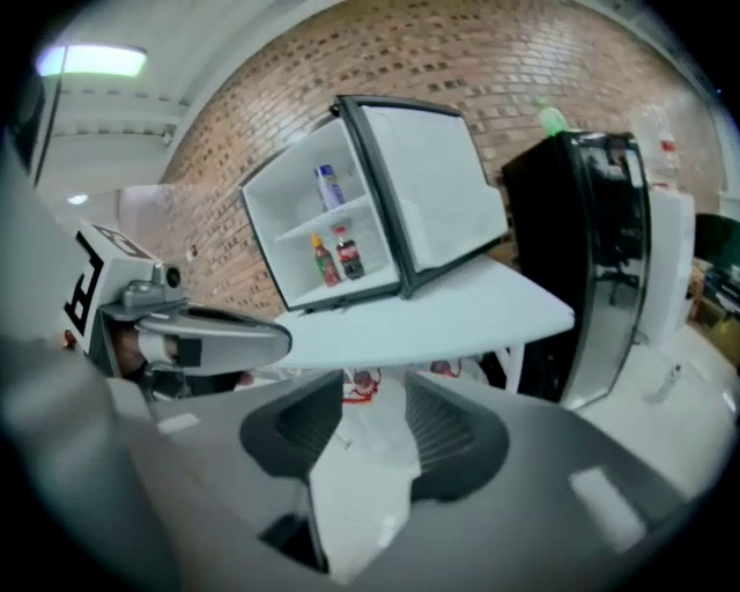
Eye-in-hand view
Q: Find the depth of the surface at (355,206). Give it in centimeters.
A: Around 47.1 cm.
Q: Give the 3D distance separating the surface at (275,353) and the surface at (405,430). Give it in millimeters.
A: Approximately 646 mm.
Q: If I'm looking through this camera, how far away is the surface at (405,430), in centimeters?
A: About 52.0 cm from the camera.
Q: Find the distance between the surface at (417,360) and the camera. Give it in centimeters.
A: I'd say 23.8 cm.
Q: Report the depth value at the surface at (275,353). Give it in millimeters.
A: Its depth is about 108 mm.
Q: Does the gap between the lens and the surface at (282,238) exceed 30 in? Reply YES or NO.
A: NO
